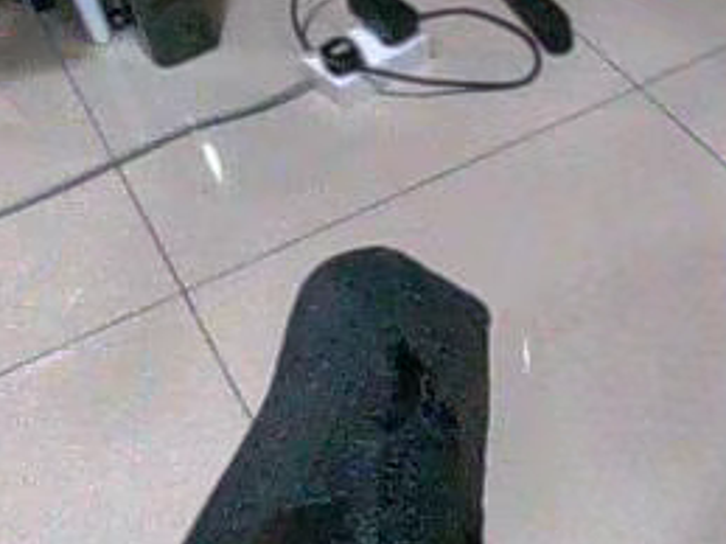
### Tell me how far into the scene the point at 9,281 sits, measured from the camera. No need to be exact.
47 in

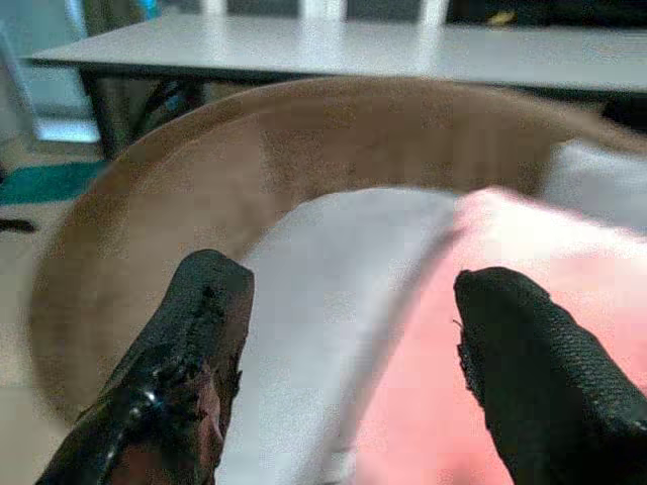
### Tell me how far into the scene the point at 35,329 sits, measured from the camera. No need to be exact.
15 in

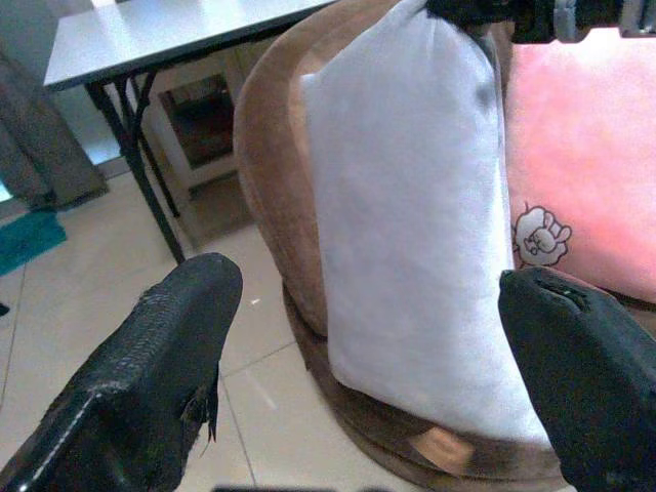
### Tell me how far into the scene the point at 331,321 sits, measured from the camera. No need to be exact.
19 in

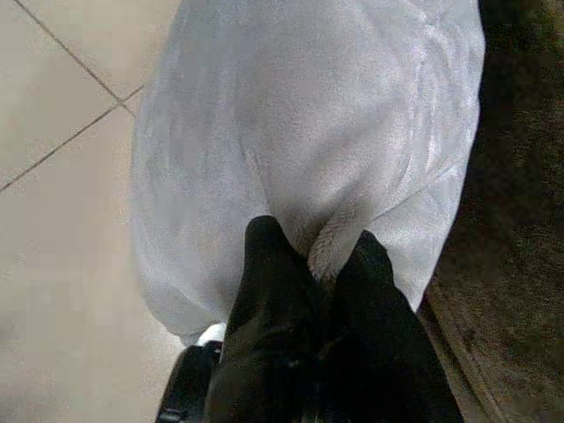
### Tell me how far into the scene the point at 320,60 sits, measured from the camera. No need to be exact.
4 in

